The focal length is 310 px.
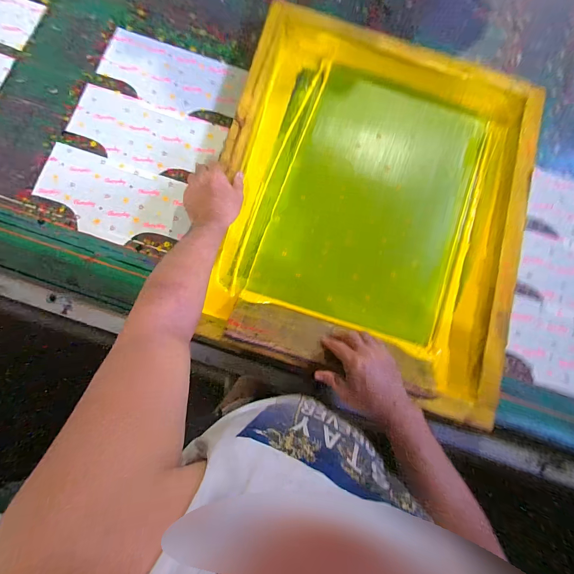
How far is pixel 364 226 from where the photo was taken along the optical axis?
0.662 meters

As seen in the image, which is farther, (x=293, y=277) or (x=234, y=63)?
(x=234, y=63)

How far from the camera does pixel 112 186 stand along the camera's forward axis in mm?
648

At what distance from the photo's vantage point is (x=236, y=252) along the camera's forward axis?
0.642 metres

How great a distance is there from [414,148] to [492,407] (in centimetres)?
55.4

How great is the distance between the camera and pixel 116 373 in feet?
1.085

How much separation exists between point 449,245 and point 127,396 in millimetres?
654

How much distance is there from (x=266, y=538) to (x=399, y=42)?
93.9 centimetres

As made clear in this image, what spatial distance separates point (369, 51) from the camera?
71.6 cm

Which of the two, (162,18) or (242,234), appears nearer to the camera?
(242,234)

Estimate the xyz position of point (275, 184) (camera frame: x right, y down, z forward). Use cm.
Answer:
(-2.4, -22.1, 67.4)

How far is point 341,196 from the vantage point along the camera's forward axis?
0.673 metres

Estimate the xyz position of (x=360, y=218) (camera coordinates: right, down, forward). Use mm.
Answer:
(157, -146, 664)

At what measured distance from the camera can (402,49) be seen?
710 mm

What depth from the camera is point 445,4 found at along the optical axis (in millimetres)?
752

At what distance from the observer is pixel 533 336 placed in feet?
2.130

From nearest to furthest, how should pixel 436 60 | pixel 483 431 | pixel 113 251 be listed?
pixel 483 431, pixel 113 251, pixel 436 60

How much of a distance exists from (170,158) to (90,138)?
0.585 feet

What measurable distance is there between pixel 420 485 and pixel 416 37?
0.926m

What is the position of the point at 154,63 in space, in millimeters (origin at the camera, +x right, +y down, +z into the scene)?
(-297, -500, 700)

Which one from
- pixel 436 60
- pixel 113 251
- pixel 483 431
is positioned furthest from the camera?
pixel 436 60

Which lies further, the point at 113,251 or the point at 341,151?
the point at 341,151

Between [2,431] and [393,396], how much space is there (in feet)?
2.849
